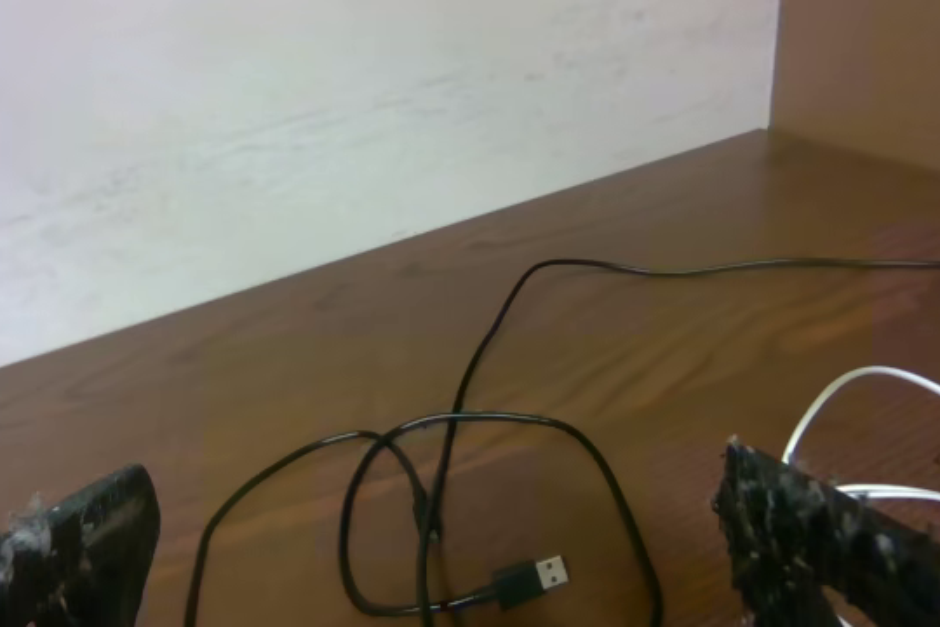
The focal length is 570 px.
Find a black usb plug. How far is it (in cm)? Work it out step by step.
Position in the image: (524, 580)
Edges: (496, 593), (563, 564)
Span in pixels = √((563 - 496)² + (593 - 564)²) = 73 px
True span ≈ 3.3 cm
Depth = focal length · true span / span in pixels = 570 · 3.3 / 73 = 25.8 cm
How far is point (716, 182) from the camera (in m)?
0.584
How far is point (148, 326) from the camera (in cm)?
58.5
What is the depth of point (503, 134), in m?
0.592
